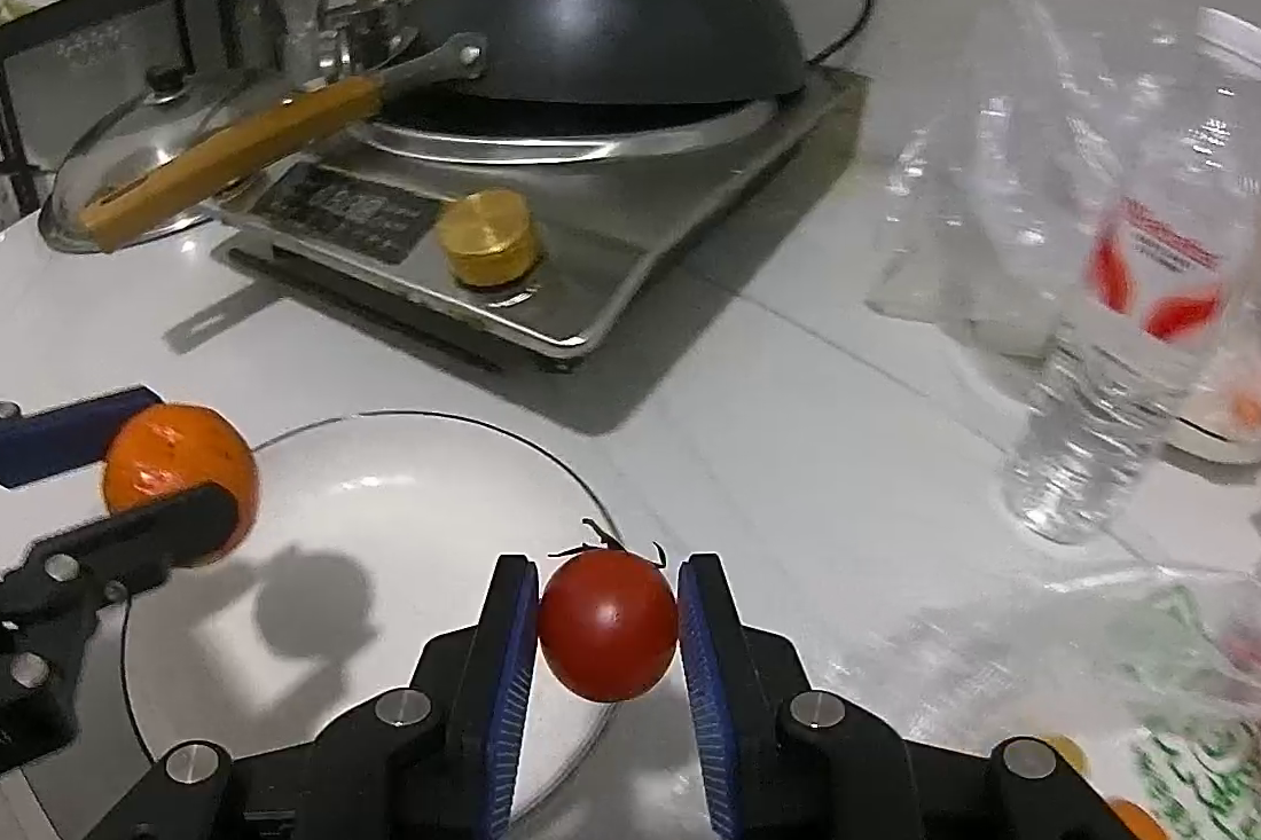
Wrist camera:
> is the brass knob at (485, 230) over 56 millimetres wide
no
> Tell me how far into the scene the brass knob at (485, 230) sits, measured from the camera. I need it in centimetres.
Approximately 26.7 centimetres.
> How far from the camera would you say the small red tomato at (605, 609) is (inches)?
It's roughly 4.4 inches from the lens.
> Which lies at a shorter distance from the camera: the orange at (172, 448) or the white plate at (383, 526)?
The orange is closer.
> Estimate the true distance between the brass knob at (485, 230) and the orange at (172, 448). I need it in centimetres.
Looks like 15.2 centimetres.
